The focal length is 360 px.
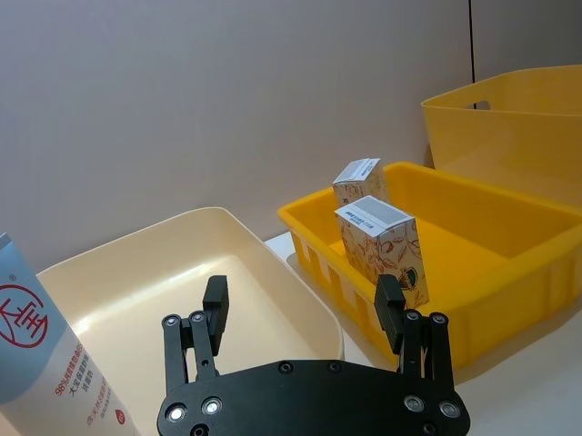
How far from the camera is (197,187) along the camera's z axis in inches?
17.95

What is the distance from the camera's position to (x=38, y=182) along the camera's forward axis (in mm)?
390

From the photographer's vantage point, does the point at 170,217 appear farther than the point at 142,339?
Yes

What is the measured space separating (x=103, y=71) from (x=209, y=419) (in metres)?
0.387

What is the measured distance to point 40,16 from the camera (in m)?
0.345

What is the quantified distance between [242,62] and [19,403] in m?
0.383

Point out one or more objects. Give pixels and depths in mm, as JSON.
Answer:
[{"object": "pale-blue squeeze tube", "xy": [42, 349], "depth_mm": 195}]

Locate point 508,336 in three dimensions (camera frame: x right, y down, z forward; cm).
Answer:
(16.1, 8.6, 26.1)

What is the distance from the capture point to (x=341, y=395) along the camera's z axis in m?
0.118

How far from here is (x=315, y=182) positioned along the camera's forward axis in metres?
0.515

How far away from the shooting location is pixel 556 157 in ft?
1.140

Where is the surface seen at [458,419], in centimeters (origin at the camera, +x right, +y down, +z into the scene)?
(5.2, 6.2, 11.0)

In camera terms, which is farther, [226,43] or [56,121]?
[226,43]

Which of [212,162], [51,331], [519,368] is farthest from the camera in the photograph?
[212,162]

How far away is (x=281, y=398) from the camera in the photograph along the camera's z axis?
11.7 cm

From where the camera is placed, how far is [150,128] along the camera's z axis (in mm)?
413

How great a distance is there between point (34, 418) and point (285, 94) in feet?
1.316

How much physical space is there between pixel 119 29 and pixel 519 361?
469mm
